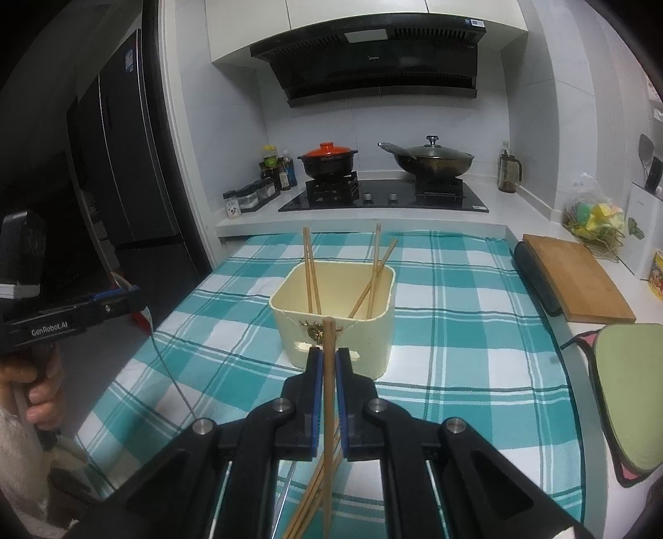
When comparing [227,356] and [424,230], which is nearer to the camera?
[227,356]

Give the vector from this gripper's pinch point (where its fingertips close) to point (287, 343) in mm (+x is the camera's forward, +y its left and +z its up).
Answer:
(237, 60, -47)

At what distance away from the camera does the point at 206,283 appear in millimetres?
669

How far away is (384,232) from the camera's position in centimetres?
74.1

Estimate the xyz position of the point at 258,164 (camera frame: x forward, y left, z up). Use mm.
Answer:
(1140, 345, 613)

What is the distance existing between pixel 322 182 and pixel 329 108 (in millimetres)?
455

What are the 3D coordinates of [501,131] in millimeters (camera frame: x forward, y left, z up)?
(825, -826, 735)

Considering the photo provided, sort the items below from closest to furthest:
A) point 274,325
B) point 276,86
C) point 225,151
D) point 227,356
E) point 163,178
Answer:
1. point 227,356
2. point 274,325
3. point 163,178
4. point 225,151
5. point 276,86

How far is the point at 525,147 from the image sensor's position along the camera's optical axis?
27.17 inches

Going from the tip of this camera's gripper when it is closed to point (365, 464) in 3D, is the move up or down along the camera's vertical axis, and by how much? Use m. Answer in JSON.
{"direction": "down", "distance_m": 0.178}

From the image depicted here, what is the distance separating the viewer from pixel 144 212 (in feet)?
3.06

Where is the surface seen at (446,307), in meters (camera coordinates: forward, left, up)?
(0.452, -0.229, -0.040)

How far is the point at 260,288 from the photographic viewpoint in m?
0.60

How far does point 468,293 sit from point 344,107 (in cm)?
105.6

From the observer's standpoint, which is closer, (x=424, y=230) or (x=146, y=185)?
(x=424, y=230)

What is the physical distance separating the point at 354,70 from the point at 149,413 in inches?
50.70

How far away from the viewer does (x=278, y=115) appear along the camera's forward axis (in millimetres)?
1110

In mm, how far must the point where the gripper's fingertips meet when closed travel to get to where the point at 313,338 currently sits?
206

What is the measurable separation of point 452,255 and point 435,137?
20.29 inches

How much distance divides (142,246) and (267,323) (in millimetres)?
1077

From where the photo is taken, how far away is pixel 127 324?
173.1cm

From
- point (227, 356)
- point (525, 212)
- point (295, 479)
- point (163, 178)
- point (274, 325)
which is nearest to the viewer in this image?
point (295, 479)

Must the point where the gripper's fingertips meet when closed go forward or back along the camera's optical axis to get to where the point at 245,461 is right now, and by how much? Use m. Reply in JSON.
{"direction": "back", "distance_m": 0.077}

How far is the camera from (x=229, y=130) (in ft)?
2.96

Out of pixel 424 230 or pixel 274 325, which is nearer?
pixel 274 325

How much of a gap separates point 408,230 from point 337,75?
76.8 centimetres

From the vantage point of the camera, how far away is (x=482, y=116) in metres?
0.82
